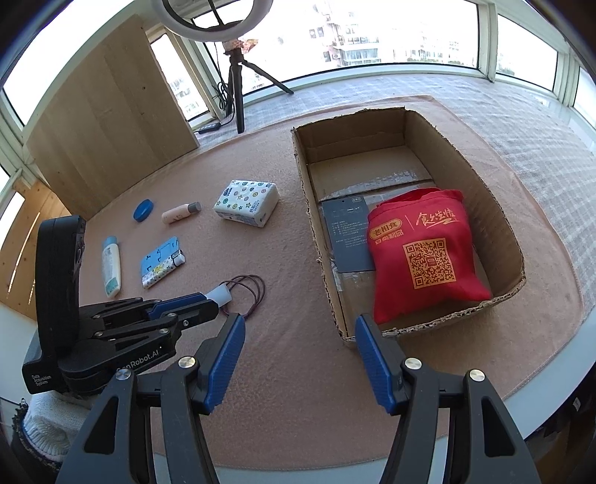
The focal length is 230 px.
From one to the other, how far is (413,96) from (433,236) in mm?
414

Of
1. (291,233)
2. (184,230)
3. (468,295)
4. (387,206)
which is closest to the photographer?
(468,295)

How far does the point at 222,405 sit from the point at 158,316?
0.111 metres

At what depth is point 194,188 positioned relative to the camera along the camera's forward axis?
1.213 ft

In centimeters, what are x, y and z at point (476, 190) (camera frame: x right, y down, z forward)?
(17.7, -6.8, 17.3)

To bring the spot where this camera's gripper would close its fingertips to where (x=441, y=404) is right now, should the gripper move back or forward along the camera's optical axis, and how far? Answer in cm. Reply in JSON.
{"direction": "back", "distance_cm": 6.8}

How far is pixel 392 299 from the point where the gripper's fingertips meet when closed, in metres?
0.080

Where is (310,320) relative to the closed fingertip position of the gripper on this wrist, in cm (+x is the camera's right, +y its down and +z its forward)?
(0.9, 2.3, 8.4)

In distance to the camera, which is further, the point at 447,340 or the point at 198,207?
the point at 198,207

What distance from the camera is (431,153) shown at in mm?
233

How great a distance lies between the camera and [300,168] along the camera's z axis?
21.9cm

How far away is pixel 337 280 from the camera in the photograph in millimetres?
218

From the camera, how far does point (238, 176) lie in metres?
0.348

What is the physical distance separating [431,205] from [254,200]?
7.68 inches

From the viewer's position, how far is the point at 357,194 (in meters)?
0.263

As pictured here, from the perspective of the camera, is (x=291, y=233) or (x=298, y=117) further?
(x=298, y=117)

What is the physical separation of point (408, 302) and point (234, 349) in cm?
13.2

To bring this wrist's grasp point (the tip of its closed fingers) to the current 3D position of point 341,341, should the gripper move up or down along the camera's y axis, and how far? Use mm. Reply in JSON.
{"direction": "down", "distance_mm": 39}

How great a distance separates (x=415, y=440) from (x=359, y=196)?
25.5 cm

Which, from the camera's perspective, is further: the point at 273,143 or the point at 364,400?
the point at 273,143

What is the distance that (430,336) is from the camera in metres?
0.176

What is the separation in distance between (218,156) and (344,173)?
261mm

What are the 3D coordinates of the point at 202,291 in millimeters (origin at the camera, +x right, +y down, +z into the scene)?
(-117, 40, 260)

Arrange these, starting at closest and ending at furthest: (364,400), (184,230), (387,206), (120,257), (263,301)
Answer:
(364,400) < (387,206) < (263,301) < (184,230) < (120,257)

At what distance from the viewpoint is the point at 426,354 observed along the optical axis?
17.0 cm

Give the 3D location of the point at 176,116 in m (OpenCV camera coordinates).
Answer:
(-0.274, -0.315, 0.386)

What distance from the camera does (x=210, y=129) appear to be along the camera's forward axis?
19.06 inches
